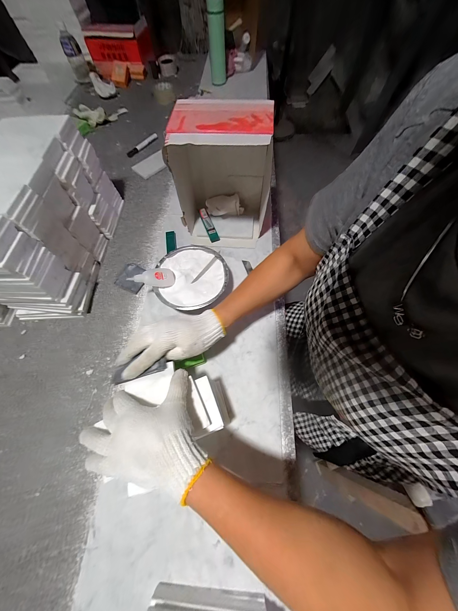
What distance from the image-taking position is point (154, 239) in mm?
585

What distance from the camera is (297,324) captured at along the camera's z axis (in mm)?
496

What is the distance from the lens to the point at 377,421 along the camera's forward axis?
20.1cm

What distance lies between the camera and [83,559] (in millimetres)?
315

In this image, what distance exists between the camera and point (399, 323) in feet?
0.615

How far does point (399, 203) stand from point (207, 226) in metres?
0.443

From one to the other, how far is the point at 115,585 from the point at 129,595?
0.97 inches

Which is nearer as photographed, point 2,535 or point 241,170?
point 2,535

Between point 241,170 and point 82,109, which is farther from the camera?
point 82,109

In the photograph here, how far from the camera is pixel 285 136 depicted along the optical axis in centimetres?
226.7

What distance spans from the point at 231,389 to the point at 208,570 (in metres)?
0.243

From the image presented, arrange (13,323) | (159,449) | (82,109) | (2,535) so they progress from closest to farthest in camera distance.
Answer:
(159,449)
(2,535)
(13,323)
(82,109)

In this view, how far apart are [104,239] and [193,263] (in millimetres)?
291

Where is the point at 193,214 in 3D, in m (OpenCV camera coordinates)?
(-0.090, -0.231, 0.530)

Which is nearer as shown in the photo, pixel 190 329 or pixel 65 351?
pixel 190 329

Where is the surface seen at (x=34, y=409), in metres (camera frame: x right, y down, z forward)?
(-0.382, 0.204, 0.410)

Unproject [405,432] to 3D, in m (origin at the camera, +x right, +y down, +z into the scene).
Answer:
(0.153, 0.110, 0.181)

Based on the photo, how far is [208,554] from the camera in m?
0.309

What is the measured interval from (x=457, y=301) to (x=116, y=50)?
1.682 metres

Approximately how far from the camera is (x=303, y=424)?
1.678 ft

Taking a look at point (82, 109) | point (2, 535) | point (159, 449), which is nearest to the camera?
point (159, 449)

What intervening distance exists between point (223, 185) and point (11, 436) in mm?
702

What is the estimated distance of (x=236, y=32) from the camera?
1.066 metres
